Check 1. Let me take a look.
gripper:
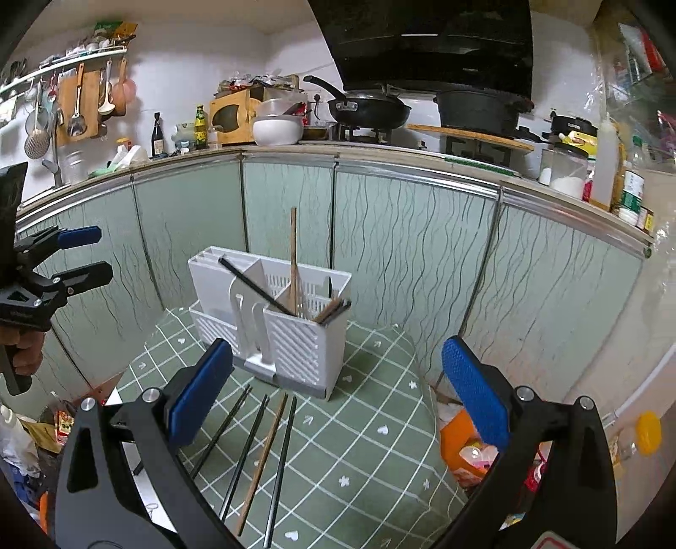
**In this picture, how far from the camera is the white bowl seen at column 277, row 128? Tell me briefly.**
Its depth is about 0.773 m.

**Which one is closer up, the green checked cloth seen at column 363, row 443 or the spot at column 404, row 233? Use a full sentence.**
The green checked cloth seen at column 363, row 443 is closest.

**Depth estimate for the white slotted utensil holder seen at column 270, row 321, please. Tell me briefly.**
Roughly 0.299 m.

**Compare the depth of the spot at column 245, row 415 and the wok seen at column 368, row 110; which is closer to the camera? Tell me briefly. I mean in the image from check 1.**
The spot at column 245, row 415 is in front.

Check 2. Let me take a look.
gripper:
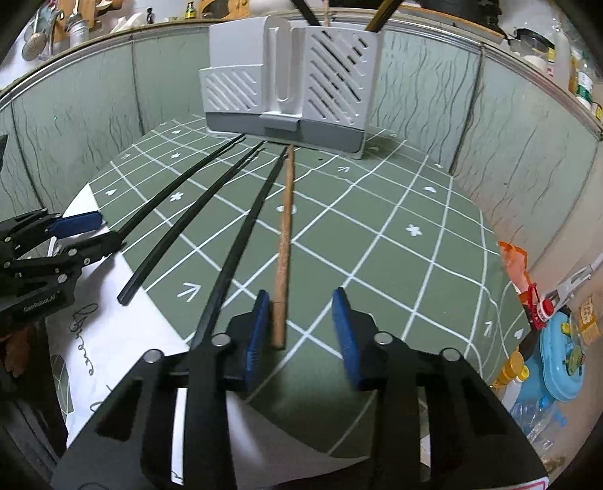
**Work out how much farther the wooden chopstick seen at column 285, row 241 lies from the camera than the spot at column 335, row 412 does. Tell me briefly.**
Around 0.073 m deeper.

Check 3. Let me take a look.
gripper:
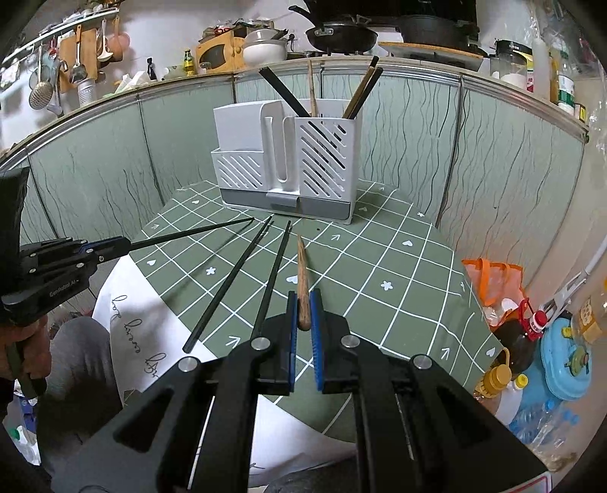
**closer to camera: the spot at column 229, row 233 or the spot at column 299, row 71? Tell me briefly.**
The spot at column 229, row 233 is the nearer one.

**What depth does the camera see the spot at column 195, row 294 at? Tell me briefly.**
Estimated at 0.255 m.

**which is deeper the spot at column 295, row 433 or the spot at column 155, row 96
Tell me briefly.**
Farther: the spot at column 155, row 96

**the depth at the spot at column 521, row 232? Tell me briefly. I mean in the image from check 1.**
Depth: 0.453 m.

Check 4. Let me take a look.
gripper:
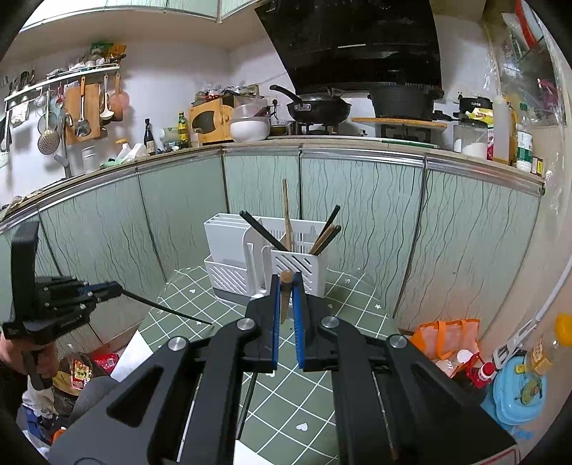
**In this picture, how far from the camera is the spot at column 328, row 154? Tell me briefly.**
Close to 0.712 m.

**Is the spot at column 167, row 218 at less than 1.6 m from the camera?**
yes

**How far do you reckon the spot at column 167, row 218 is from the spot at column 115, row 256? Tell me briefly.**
Roughly 0.287 m in a straight line.

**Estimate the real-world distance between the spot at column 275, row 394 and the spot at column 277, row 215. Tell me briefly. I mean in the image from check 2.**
That's roughly 0.130 m.

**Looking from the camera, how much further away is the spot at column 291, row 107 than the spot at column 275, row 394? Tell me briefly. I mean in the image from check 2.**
Around 0.161 m, I think.

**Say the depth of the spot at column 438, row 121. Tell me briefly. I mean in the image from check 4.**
0.642 m, roughly.

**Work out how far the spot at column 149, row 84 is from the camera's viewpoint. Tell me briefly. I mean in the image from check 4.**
Roughly 1.005 m from the viewpoint.

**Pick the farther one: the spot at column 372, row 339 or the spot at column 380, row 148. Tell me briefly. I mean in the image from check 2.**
It would be the spot at column 380, row 148.

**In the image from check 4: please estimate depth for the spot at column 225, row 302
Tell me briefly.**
It's about 0.462 m away.

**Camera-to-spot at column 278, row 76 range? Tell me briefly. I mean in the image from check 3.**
Estimated at 0.707 m.

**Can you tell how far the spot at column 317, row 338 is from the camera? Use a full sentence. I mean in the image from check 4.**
The camera is 0.076 m from the spot at column 317, row 338.

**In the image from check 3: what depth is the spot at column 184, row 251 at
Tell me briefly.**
Somewhere near 0.318 m.

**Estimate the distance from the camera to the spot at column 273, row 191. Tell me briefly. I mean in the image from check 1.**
0.872 m or so.

